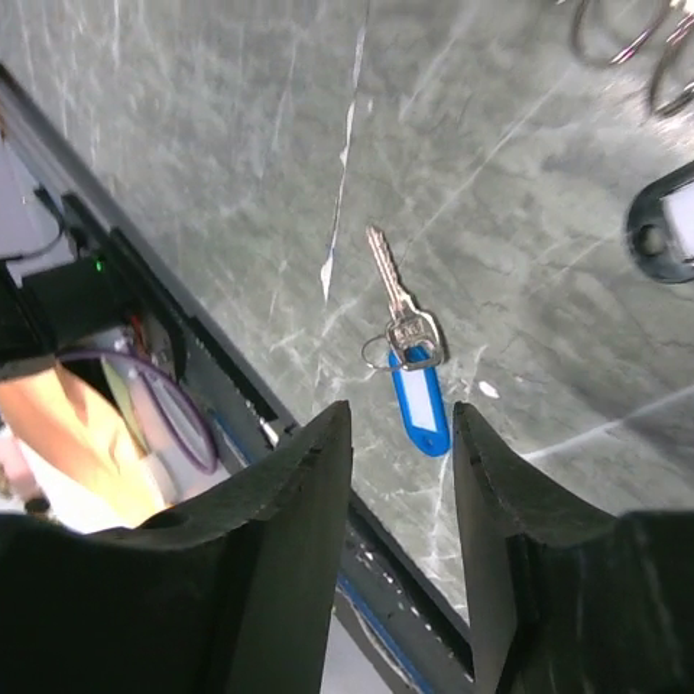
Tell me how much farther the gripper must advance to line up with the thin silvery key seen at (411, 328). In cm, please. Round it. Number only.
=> 5
